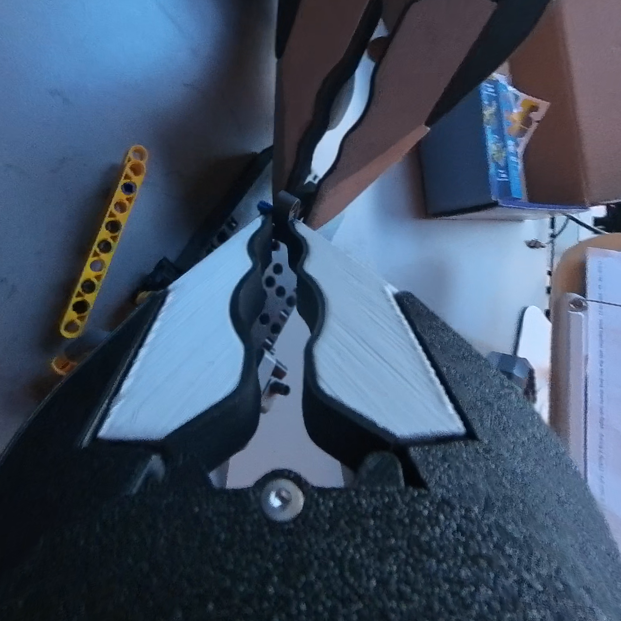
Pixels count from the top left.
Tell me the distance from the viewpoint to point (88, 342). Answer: ~14.8 centimetres
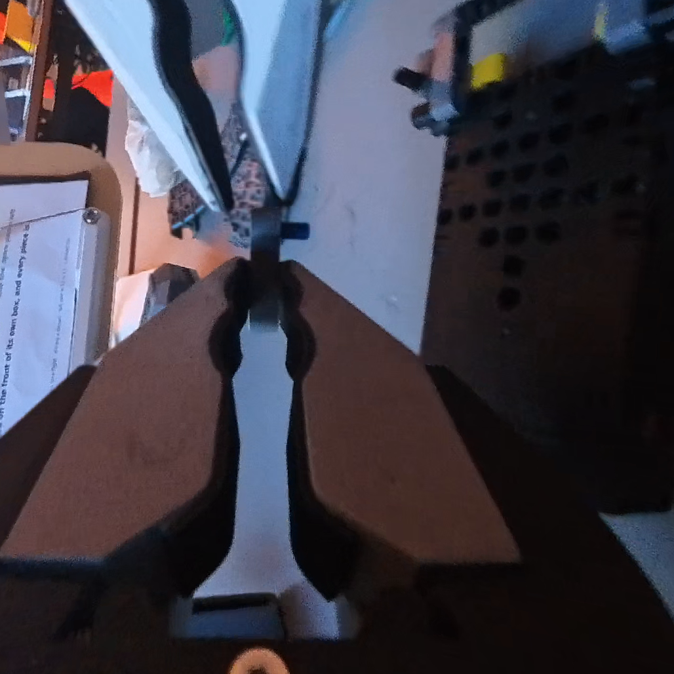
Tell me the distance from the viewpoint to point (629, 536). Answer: ~13.6 centimetres
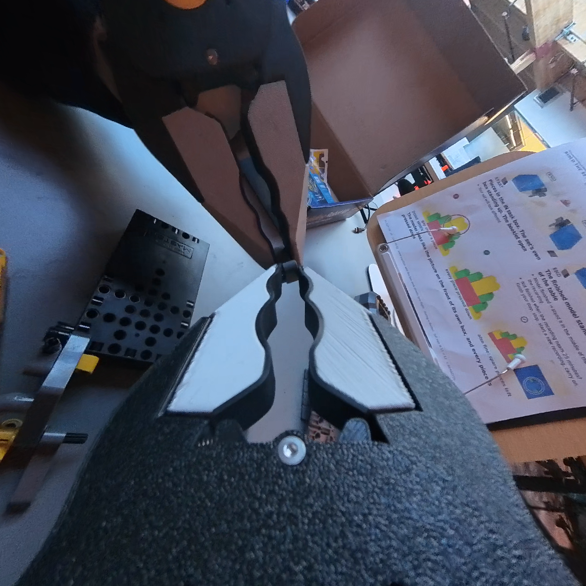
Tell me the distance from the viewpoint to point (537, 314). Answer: ~27.3 centimetres
